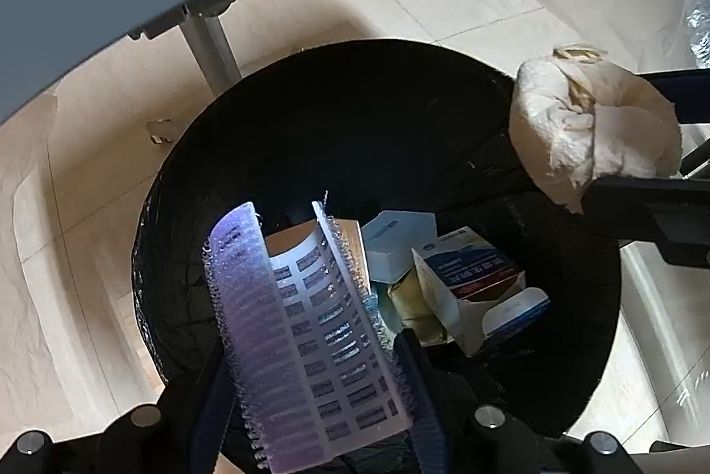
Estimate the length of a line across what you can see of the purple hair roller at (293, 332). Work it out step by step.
Physical size ≈ 3.7 cm
Opposite edges: (226, 350), (369, 312)
Apparent size = √((369 − 226)² + (350 − 312)²) = 148 px
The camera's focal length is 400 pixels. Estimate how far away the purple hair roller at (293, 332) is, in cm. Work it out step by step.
Depth = focal length × physical size ÷ apparent size = 400 × 3.7 ÷ 148 = 10.0 cm
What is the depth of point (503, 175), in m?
0.230
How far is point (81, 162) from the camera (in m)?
1.015
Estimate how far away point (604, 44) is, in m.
0.941
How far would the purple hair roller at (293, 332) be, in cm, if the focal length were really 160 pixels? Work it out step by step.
Depth = focal length × physical size ÷ apparent size = 160 × 3.7 ÷ 148 = 4.0 cm
